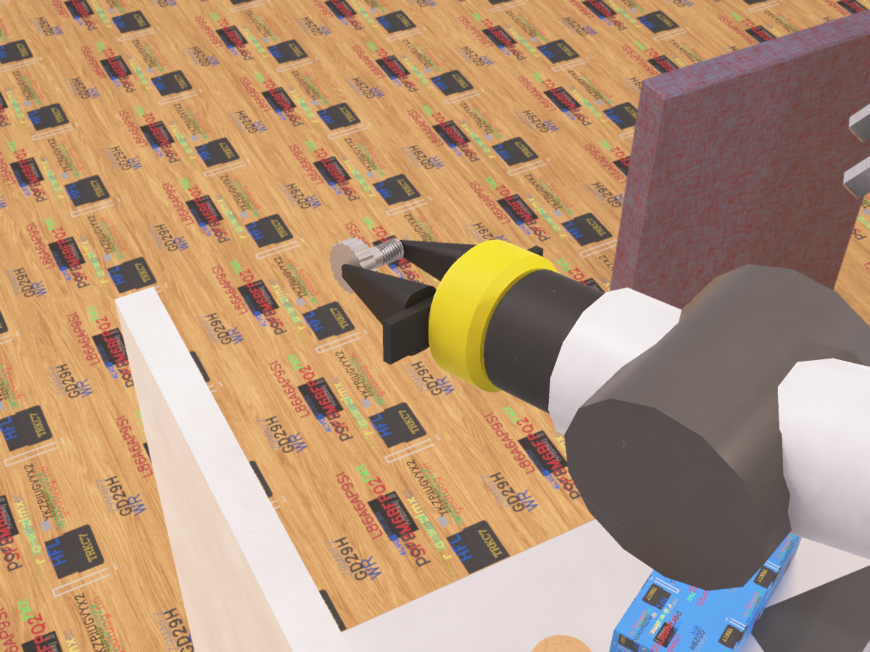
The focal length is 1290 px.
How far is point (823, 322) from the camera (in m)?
0.538
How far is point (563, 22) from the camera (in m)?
3.170
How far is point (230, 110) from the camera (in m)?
2.895
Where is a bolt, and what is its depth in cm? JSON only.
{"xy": [362, 256], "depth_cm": 67.2}
